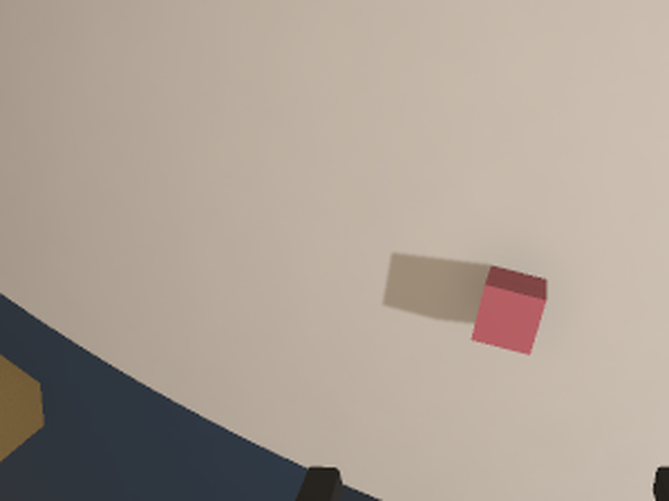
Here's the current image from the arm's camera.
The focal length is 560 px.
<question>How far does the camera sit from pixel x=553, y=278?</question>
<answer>Approximately 41 cm</answer>
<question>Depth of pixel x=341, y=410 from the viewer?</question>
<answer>Approximately 52 cm</answer>
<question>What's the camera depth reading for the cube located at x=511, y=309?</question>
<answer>Approximately 39 cm</answer>
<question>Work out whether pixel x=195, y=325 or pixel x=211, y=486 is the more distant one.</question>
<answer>Pixel x=211, y=486</answer>
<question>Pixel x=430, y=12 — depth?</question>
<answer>Approximately 39 cm</answer>
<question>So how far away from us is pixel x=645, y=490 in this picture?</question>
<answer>Approximately 44 cm</answer>
